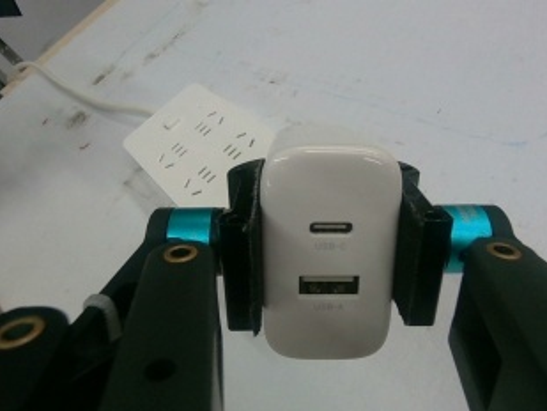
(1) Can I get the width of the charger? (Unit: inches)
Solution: 1.3 inches
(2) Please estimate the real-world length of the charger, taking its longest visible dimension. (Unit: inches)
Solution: 2.4 inches
